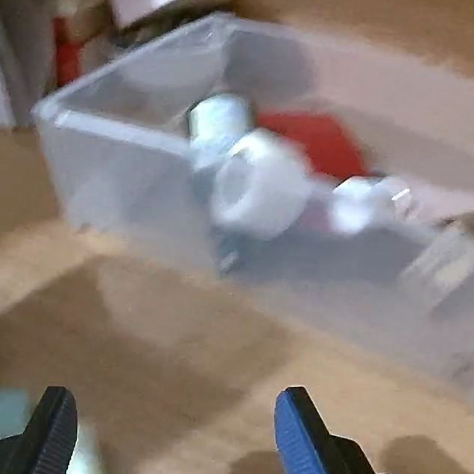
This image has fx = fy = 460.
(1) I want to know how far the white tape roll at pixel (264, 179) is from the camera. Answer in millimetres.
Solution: 152 millimetres.
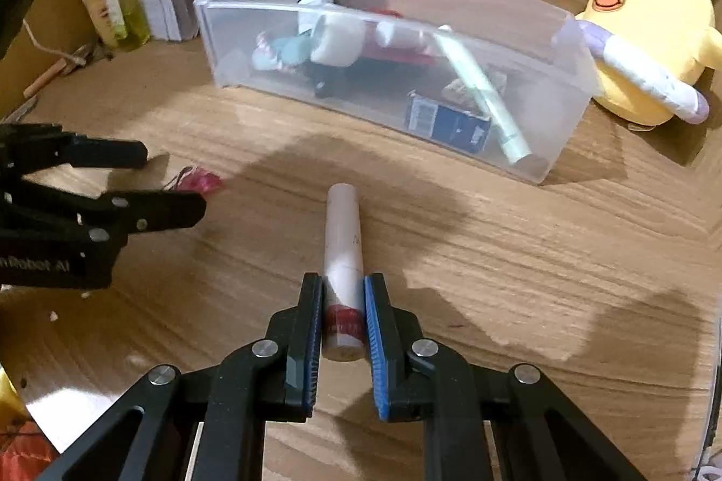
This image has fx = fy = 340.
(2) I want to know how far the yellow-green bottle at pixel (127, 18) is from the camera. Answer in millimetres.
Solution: 312 millimetres.
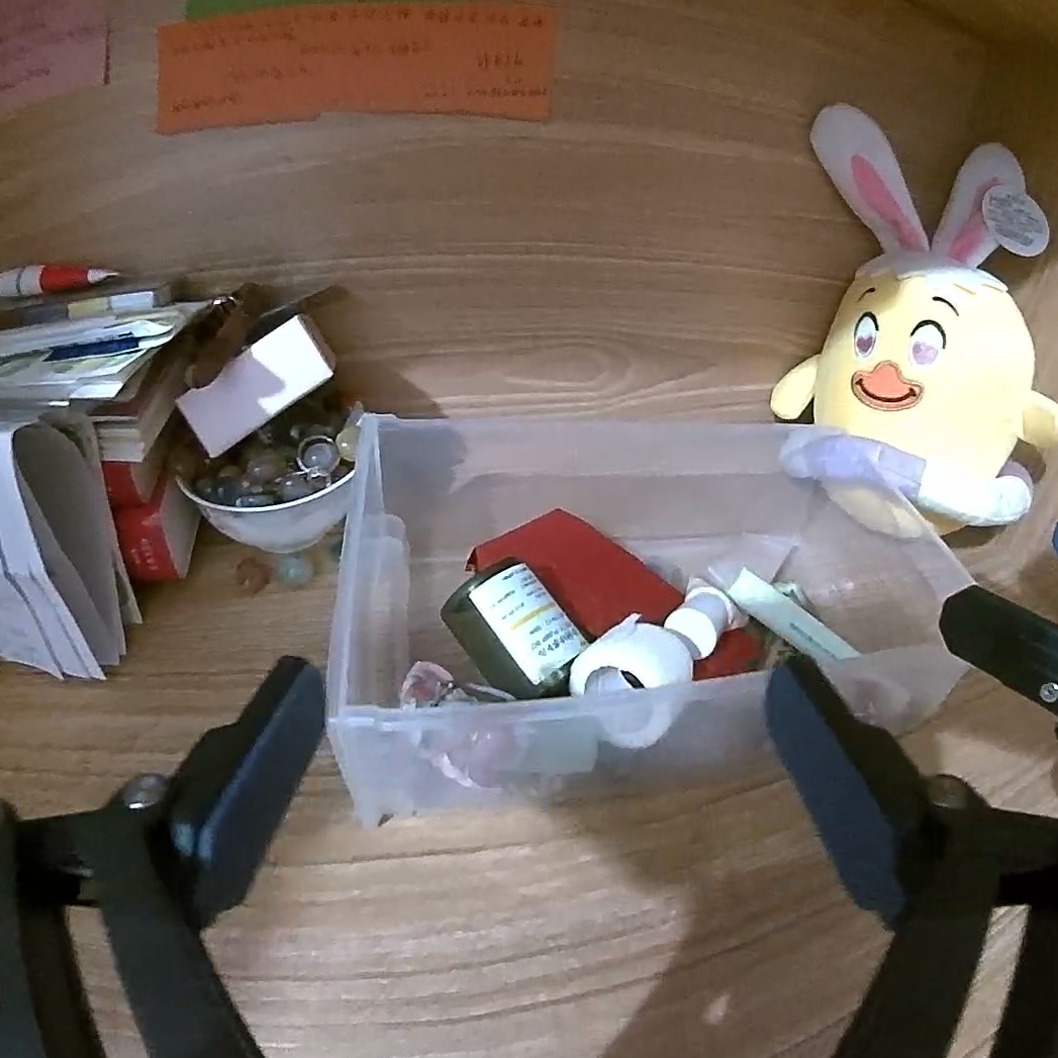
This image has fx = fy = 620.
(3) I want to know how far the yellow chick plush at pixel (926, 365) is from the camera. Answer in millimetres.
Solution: 297 millimetres.
